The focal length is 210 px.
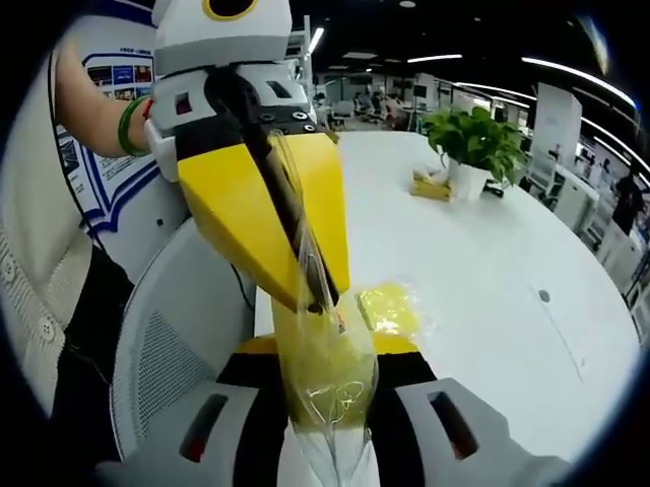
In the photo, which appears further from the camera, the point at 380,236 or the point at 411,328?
the point at 380,236

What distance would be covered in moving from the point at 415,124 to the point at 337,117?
1967 mm

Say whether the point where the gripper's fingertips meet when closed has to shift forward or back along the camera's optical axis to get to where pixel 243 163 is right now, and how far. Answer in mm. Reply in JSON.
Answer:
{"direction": "back", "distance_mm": 69}

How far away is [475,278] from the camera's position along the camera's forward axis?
1.175 feet

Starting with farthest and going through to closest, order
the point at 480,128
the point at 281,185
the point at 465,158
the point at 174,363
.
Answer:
the point at 465,158, the point at 480,128, the point at 174,363, the point at 281,185

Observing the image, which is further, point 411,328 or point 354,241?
point 354,241

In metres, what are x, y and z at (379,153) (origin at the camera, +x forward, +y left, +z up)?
(1.036, -0.278, 0.455)

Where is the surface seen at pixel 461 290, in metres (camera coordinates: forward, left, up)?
(0.341, -0.257, -0.096)

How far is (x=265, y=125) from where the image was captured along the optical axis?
0.227ft

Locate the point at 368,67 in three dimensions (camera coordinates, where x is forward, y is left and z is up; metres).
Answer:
(3.915, -1.028, 4.249)

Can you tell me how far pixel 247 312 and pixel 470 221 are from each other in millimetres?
608

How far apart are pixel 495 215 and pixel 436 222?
26.3 centimetres

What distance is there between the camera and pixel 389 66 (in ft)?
12.390

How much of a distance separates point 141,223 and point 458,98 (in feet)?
21.059

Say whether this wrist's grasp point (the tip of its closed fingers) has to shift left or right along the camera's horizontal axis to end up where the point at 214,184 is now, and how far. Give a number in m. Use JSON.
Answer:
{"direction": "left", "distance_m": 0.043}

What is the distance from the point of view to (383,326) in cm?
26.4

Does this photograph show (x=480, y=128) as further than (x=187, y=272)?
Yes

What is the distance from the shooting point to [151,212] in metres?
1.373

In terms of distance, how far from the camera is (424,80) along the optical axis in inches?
148.87

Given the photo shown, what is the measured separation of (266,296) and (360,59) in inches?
226.63

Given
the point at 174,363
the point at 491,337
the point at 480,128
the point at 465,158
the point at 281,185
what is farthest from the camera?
the point at 465,158

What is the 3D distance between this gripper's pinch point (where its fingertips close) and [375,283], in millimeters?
262

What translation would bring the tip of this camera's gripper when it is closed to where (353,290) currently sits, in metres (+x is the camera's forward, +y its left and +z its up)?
(0.238, -0.037, -0.032)

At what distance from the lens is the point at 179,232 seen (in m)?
0.275

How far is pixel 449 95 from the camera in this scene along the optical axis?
3.787 meters

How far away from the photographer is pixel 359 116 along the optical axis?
15.477 feet

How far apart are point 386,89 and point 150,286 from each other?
5749 millimetres
